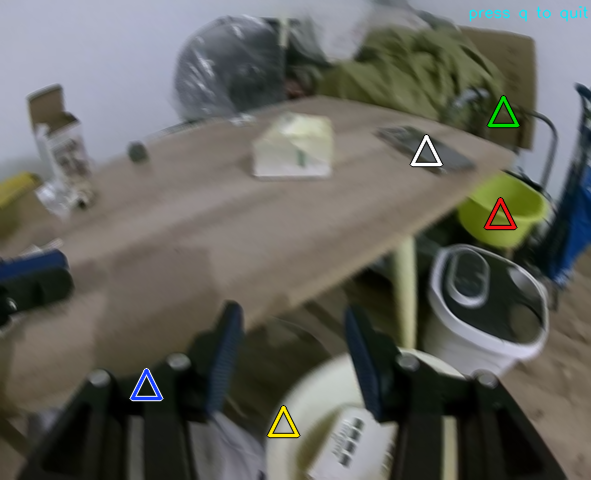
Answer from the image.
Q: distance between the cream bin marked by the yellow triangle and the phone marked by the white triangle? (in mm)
401 millimeters

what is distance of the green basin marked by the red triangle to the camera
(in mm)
753 millimeters

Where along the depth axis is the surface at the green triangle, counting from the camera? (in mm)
866 millimeters

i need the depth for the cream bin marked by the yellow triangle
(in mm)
237 millimeters

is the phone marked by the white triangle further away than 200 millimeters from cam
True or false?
true

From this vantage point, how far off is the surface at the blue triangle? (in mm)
61 millimeters

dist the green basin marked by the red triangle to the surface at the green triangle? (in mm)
537 millimeters

